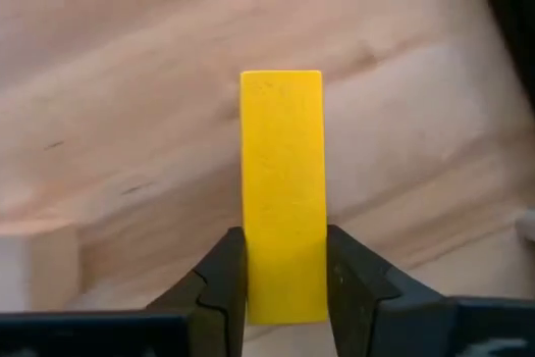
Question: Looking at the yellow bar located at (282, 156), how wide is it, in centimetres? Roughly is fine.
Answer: 2 centimetres

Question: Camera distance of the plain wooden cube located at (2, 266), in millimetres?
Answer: 94 millimetres

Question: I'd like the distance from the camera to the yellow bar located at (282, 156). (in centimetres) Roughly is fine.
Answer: 10 centimetres

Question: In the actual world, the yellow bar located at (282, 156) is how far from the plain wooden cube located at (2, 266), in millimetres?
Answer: 87 millimetres

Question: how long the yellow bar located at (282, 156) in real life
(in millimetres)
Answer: 71 millimetres

